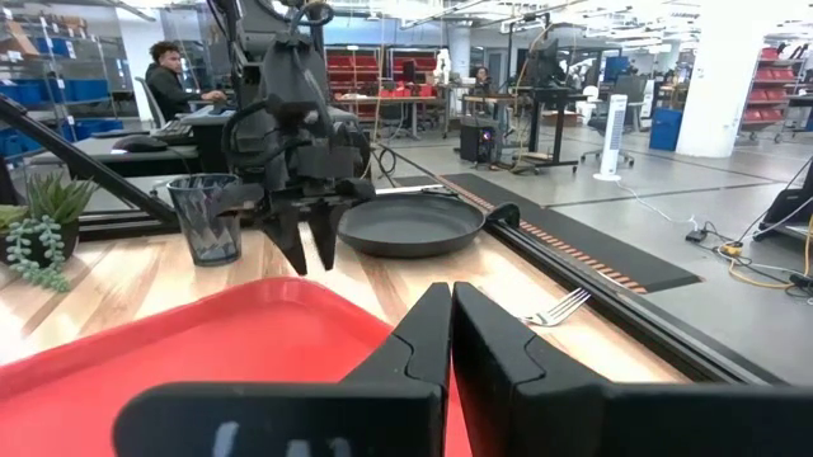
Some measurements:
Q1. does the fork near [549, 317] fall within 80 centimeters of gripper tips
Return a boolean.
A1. true

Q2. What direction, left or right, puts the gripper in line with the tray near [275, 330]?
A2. left

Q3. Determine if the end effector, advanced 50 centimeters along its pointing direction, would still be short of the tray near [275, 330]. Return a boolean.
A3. false

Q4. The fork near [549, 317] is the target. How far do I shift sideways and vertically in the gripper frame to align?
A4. 13.6 centimeters right, 18.4 centimeters down

